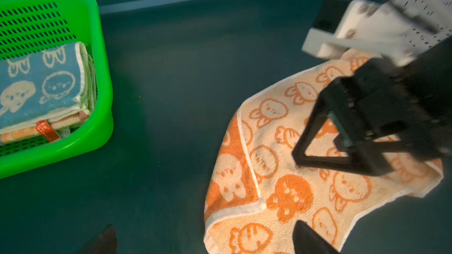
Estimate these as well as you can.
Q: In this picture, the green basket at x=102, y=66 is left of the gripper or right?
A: left
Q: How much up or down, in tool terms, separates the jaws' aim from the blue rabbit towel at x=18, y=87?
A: up: 11 millimeters
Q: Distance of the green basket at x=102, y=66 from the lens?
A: 220 millimeters
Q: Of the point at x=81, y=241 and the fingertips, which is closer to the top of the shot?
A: the fingertips
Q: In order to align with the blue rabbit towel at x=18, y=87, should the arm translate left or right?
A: left
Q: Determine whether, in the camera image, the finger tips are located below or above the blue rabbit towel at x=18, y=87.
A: below
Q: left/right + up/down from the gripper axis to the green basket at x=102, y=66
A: left: 125 millimeters, then up: 46 millimeters
